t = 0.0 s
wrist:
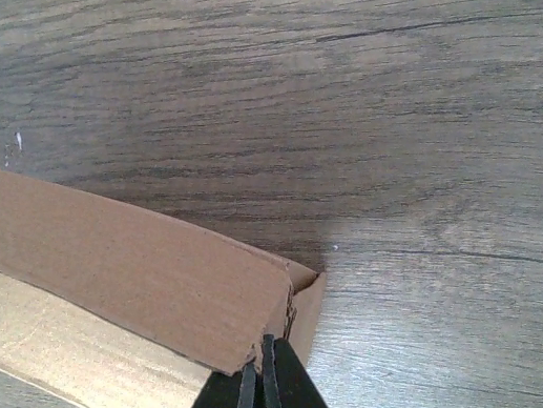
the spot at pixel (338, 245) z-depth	0.201 m
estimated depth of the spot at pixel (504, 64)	0.184 m
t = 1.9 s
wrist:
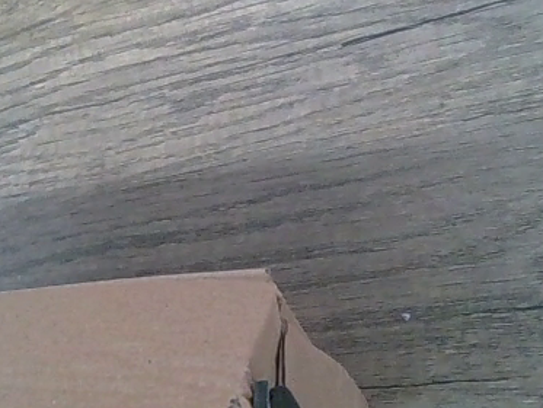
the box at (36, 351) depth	0.107 m
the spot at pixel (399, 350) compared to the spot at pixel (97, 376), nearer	The spot at pixel (97, 376)
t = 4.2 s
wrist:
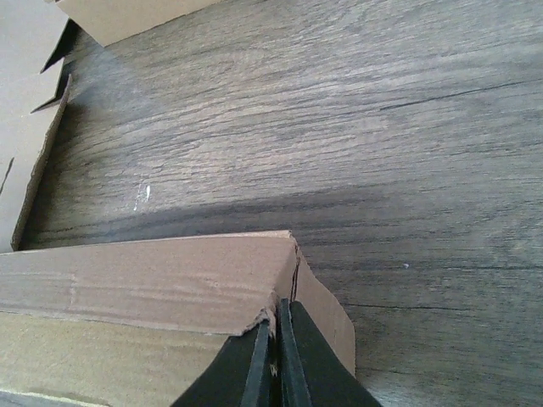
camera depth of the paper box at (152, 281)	0.107 m
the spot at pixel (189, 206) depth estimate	0.250 m
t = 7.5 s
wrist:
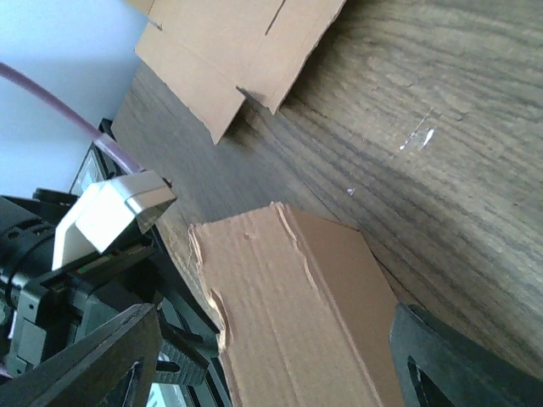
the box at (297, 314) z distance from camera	0.135 m
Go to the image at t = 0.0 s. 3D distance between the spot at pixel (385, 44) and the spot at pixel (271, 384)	0.173 m
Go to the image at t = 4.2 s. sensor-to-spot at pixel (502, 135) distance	0.179 m
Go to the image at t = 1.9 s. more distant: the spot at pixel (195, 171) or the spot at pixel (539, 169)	The spot at pixel (195, 171)
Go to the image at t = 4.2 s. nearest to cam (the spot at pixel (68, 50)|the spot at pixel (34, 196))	The spot at pixel (34, 196)
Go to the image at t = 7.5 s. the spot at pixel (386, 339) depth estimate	0.151 m
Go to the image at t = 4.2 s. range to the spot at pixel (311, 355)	0.063 m
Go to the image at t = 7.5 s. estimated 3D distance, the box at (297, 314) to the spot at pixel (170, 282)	0.120 m
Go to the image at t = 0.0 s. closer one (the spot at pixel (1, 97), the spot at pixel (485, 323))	The spot at pixel (485, 323)
